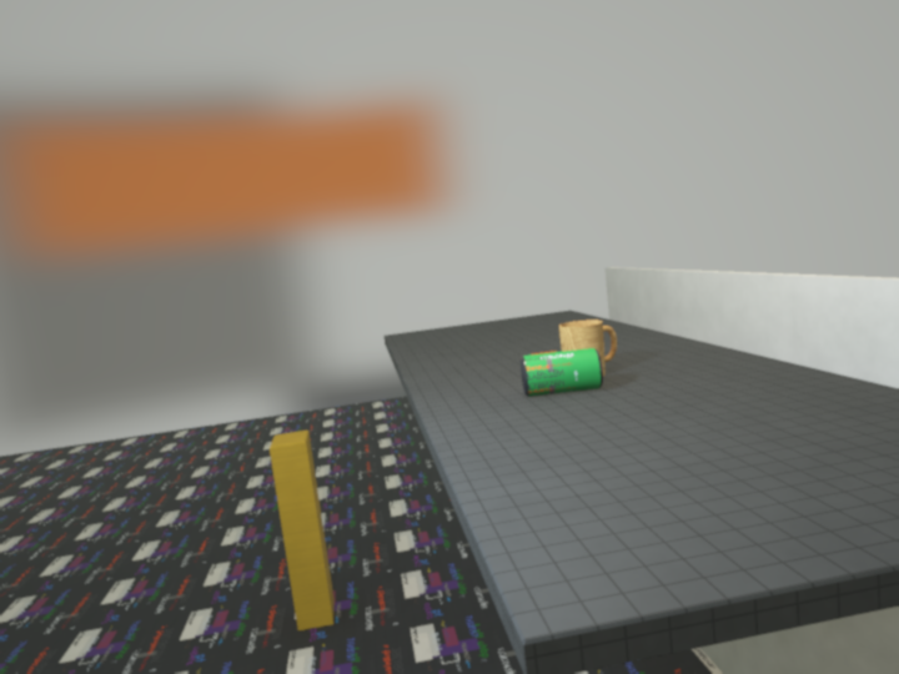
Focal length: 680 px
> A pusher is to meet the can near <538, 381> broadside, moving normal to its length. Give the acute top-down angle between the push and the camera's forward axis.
1 deg
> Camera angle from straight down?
82 deg
